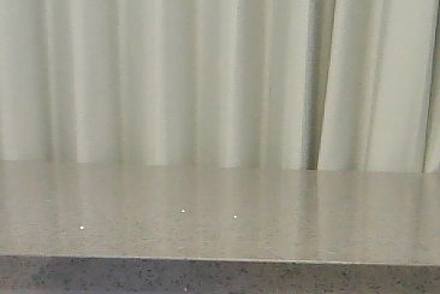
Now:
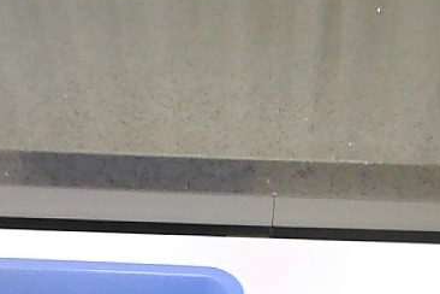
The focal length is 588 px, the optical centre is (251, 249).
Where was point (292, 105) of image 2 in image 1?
[278, 232]
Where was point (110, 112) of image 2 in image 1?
[119, 236]
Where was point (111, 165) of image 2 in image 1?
[118, 269]
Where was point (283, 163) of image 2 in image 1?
[272, 264]
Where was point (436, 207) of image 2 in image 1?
out of view
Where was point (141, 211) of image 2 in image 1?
out of view
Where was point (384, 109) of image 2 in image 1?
[357, 234]
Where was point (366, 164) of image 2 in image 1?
[345, 264]
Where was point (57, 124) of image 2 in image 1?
[72, 242]
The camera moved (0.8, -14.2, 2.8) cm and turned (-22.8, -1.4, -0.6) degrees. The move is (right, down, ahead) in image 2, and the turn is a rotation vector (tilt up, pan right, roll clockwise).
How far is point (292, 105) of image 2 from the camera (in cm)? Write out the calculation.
Same point in image 1: (278, 232)
Lens distortion: small
Without the rotation = (278, 232) rotated by (22.8, 1.4, 0.6) degrees = (297, -18)
Shift in y = -18 − 105 = -123 px
Pixels from centre = -18 − 249 = -267 px
Depth = (focal length × move down − pixels from centre × move ahead) ÷ shift = (588 × (-14.2) − (-267) × 2.8) ÷ (-123) = (-8349.6 − (-747.6)) ÷ (-123) = -7602 ÷ (-123) = 61.8 cm
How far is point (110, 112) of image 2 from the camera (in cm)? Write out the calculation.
Same point in image 1: (119, 236)
Lens distortion: small
Without the rotation = (119, 236) rotated by (22.8, 1.4, 0.6) degrees = (124, -14)
Shift in y = -14 − 112 = -126 px
Pixels from centre = -14 − 249 = -263 px
Depth = (focal length × move down − pixels from centre × move ahead) ÷ shift = (588 × (-14.2) − (-263) × 2.8) ÷ (-126) = (-8349.6 − (-736.4)) ÷ (-126) = -7613.2 ÷ (-126) = 60.4 cm
